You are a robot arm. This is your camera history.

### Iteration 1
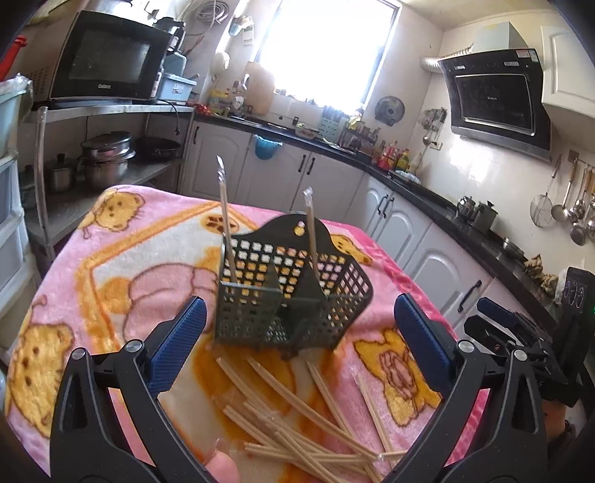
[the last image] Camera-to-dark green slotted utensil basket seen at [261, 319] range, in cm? 24.0

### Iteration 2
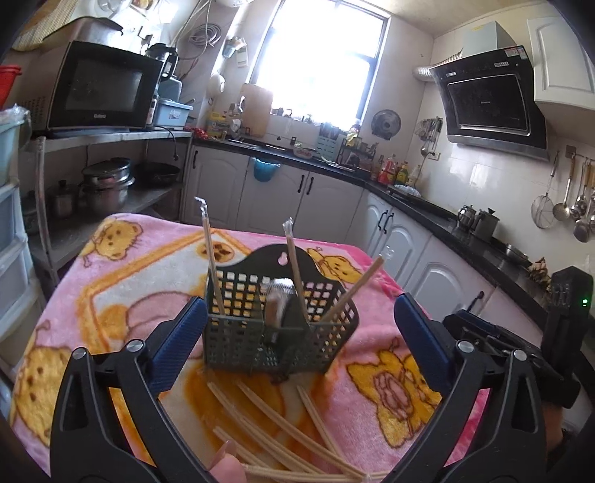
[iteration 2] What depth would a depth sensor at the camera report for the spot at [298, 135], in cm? 193.1
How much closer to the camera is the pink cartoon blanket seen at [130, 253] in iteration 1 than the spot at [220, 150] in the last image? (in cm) 109.3

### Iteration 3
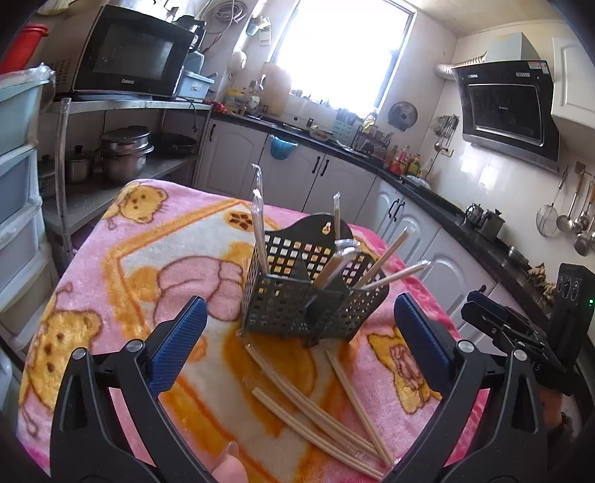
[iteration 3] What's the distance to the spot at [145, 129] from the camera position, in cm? 77.7
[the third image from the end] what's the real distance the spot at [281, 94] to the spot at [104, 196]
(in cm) 183.6

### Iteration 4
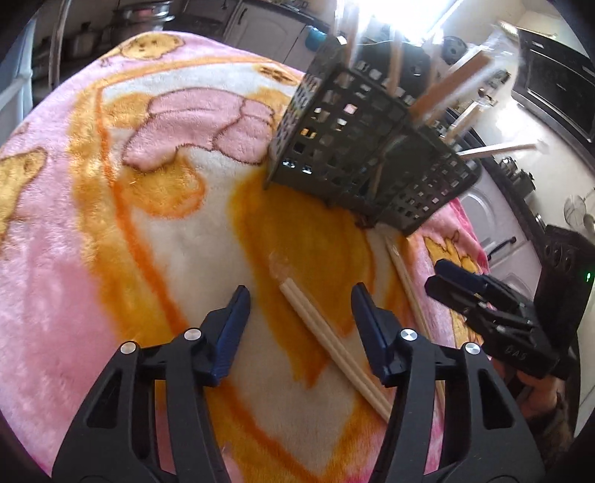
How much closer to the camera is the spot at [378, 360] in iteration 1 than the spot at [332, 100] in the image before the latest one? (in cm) 153.4
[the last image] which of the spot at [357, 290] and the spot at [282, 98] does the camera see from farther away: spot at [282, 98]
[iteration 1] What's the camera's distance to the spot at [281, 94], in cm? 176.8
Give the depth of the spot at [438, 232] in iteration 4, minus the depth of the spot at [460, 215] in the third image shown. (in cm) -90.2
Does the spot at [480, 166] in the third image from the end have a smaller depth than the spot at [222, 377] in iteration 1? No.
